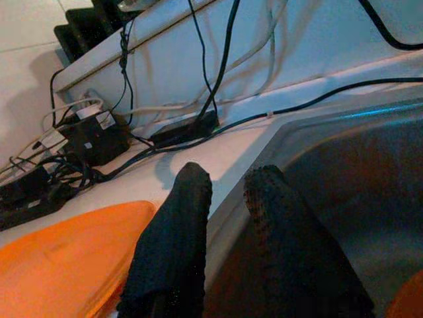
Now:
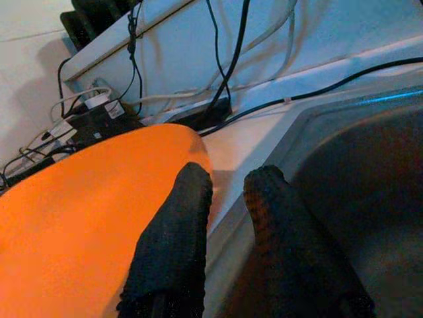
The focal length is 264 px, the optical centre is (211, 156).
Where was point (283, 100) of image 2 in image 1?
[266, 114]
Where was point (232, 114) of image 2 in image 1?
[219, 126]
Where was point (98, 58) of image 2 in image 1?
[91, 70]
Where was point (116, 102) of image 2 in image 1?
[108, 113]
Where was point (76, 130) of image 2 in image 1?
[67, 140]
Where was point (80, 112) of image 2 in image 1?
[71, 123]
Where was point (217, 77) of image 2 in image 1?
[204, 92]
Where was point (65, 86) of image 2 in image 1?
[57, 96]
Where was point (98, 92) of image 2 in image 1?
[90, 103]
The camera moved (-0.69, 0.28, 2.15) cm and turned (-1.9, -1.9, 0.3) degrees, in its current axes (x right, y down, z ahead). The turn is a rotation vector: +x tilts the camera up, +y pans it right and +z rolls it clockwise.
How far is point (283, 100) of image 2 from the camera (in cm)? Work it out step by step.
Match in image 1: (266, 114)
Lens distortion: small
Corrected for the turn = (266, 114) rotated by (1.9, 1.9, -0.3) degrees = (275, 104)
Parallax in x = 275 - 283 = -8 px, too small to triangulate
Depth by eye ≈ 39.4 cm
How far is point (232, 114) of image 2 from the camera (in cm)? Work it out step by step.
Match in image 1: (219, 126)
Lens distortion: small
Corrected for the turn = (219, 126) rotated by (1.9, 1.9, -0.3) degrees = (228, 117)
Parallax in x = 228 - 232 = -4 px, too small to triangulate
Depth by eye ≈ 45.8 cm
